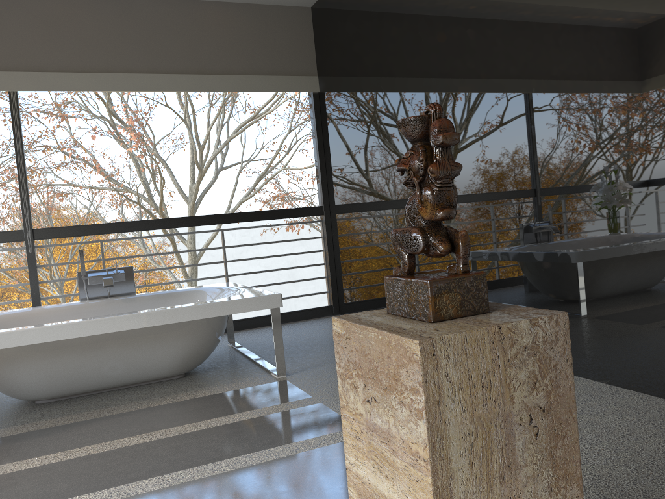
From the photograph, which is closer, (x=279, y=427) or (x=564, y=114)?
(x=279, y=427)

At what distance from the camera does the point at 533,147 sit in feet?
9.98

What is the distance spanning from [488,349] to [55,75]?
15.7 feet

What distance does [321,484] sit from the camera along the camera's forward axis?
6.46 feet

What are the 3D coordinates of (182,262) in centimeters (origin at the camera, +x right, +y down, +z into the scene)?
(-468, 59, 1792)

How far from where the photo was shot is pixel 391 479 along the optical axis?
96cm

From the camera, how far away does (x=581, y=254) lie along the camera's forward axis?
281cm

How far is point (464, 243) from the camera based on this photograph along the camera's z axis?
1.01m

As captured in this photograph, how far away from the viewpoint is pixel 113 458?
2.40 metres

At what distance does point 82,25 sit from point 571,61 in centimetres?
391

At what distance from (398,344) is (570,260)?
2.27 metres

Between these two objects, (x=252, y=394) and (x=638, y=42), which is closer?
(x=638, y=42)

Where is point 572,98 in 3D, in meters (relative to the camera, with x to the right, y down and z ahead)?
(1.15, -0.70, 2.77)

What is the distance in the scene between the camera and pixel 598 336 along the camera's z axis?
109 inches

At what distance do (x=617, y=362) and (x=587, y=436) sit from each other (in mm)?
664

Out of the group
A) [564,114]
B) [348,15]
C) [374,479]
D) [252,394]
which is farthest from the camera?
[348,15]

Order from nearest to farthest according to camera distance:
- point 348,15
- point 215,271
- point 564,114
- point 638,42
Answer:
point 638,42 < point 564,114 < point 348,15 < point 215,271

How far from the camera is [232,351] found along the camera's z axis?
4363mm

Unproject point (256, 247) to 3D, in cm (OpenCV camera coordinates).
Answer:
(-94, 4, 716)

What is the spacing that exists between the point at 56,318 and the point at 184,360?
1.10 m

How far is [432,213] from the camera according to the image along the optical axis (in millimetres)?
1009

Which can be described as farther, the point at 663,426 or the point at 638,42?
the point at 638,42

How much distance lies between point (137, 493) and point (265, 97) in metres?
6.30
